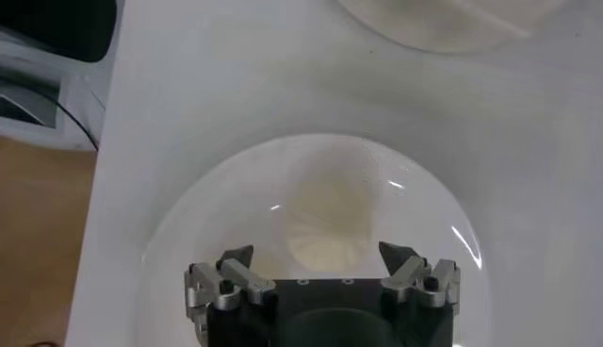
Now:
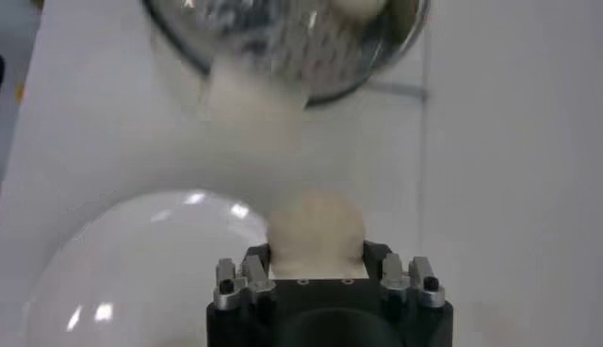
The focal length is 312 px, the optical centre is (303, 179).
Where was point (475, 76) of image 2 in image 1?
out of view
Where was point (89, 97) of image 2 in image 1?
out of view
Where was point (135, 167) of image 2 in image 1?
[264, 98]
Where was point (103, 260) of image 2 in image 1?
[223, 227]
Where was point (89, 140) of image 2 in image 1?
[207, 56]
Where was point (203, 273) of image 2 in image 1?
[350, 258]
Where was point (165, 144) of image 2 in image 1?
[305, 67]
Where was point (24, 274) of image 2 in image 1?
[131, 235]
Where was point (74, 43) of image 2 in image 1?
out of view
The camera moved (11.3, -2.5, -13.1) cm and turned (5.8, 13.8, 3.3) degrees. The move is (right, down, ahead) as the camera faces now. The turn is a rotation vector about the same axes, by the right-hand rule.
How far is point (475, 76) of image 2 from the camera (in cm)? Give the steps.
In image 1: out of view, so can't triangulate
Depth ≈ 51.9 cm
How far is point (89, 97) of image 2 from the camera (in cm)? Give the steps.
In image 1: out of view, so can't triangulate
Depth ≈ 38.5 cm
